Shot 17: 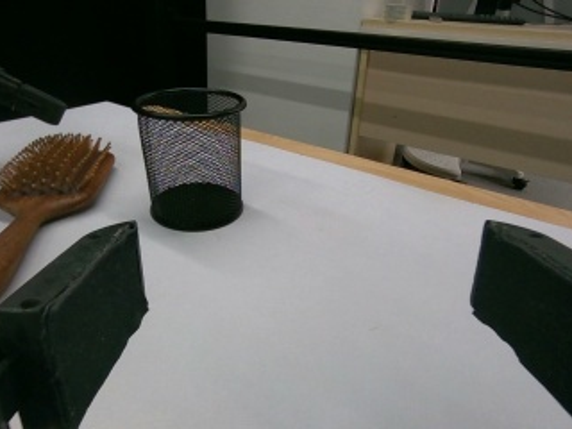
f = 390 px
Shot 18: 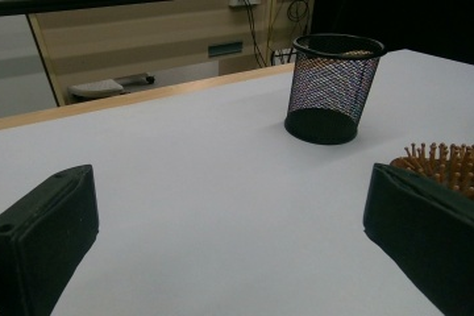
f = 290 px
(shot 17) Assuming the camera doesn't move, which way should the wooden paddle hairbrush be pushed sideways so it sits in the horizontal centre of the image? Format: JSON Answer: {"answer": "right"}
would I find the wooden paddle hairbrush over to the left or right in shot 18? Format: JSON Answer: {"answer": "right"}
